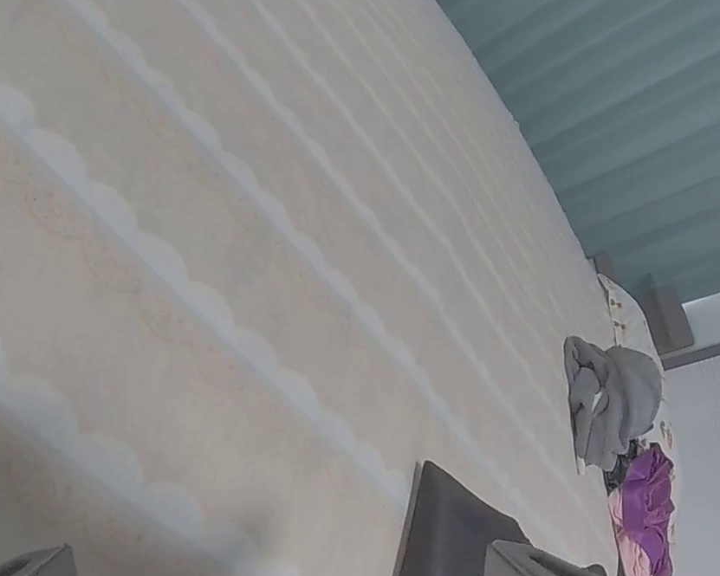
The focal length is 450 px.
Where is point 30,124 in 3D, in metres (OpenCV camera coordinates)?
(-0.122, -0.067, 0.140)

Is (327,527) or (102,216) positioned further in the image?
(327,527)

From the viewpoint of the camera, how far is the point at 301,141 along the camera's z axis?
0.281 meters

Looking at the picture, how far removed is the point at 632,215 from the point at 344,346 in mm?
1736

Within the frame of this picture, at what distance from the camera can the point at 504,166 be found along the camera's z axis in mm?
779

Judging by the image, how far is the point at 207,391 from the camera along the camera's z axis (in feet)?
0.537

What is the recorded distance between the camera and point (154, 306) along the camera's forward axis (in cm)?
15.8

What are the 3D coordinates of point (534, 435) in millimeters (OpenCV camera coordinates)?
(182, 146, 439)

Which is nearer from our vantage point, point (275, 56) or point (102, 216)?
point (102, 216)

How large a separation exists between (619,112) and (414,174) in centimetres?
135.8

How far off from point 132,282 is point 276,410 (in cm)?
8.2

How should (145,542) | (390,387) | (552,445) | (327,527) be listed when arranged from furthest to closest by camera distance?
1. (552,445)
2. (390,387)
3. (327,527)
4. (145,542)

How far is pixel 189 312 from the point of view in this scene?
17.1 cm

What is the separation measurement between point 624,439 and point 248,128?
592mm

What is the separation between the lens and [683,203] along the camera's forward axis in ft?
4.926

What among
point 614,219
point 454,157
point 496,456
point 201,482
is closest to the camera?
point 201,482

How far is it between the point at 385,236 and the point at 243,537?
0.736ft

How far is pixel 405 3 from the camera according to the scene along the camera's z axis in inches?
29.26

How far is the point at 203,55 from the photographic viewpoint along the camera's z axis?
236 millimetres

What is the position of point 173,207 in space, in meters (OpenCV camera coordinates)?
(-0.079, -0.036, 0.183)

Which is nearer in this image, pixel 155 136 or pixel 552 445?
pixel 155 136

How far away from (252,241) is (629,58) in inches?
61.37

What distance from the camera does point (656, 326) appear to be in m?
1.602
